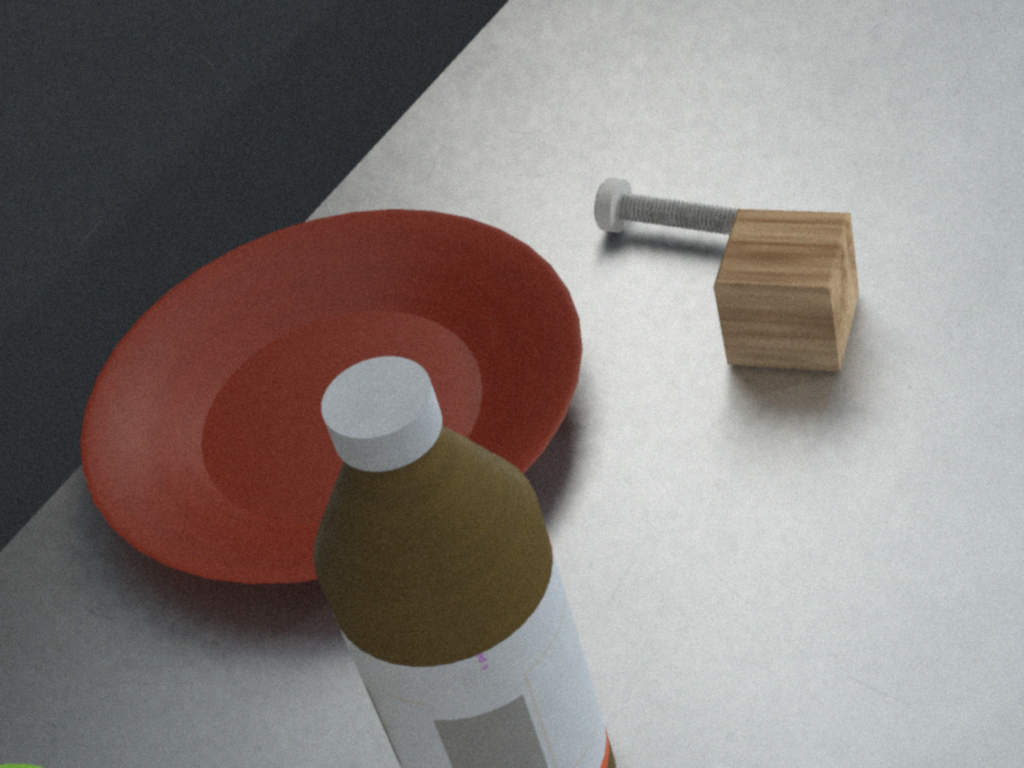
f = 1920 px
**Find the depth of the bolt at x=656, y=210. (Unit: cm)**
80.3 centimetres

**Is the cube at x=787, y=289 out past 34 centimetres from the camera? Write 1 for yes and 0 for no.**
1

**What's farther from the viewpoint: the bottle at x=449, y=587 or the plate at x=262, y=359?**
the plate

**What's the distance from my viewpoint to the spot at x=244, y=311, in cm?**
81.9 centimetres

**how far away is the spot at x=398, y=695 from the camera in this shot
(Unit: cm)**
55.4 centimetres

**Is the spot at x=1008, y=313 or the spot at x=496, y=589 the nearer one?**
the spot at x=496, y=589

